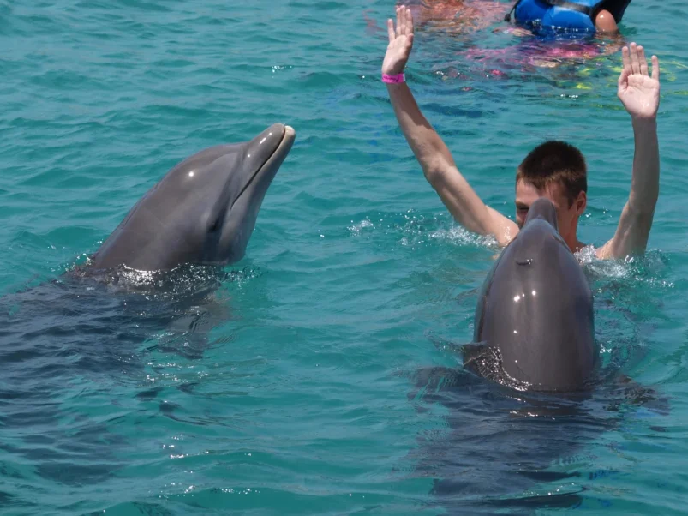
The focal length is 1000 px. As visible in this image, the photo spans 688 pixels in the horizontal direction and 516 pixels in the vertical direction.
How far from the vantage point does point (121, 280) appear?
22.2 ft

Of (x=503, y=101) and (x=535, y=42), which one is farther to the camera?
(x=535, y=42)

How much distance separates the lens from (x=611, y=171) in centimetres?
974

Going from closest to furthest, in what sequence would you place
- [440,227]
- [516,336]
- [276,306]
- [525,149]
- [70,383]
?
[516,336] → [70,383] → [276,306] → [440,227] → [525,149]

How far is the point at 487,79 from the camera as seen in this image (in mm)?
12771

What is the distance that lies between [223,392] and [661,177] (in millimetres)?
5577

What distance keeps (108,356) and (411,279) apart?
2.53 metres

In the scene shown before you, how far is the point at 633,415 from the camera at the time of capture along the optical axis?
5033 millimetres

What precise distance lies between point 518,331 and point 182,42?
10.3 metres

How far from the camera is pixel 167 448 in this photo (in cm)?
500

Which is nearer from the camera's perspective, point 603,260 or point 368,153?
point 603,260

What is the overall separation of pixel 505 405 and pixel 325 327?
2.09 meters

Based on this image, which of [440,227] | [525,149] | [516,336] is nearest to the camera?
[516,336]

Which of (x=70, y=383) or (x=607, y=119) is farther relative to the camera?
(x=607, y=119)

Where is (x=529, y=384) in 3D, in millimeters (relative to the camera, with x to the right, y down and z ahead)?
(893, 607, 4773)

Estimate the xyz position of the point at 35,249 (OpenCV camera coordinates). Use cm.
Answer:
(-254, -7, 823)

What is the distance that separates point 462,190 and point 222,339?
7.34ft

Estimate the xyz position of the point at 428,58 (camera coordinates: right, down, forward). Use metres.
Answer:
(1.17, -2.74, 13.68)

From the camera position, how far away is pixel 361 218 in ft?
28.9

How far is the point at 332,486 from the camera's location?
4.57 metres

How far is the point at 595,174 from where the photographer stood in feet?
31.8

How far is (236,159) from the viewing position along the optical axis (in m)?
6.91

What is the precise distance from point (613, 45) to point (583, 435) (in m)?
10.8
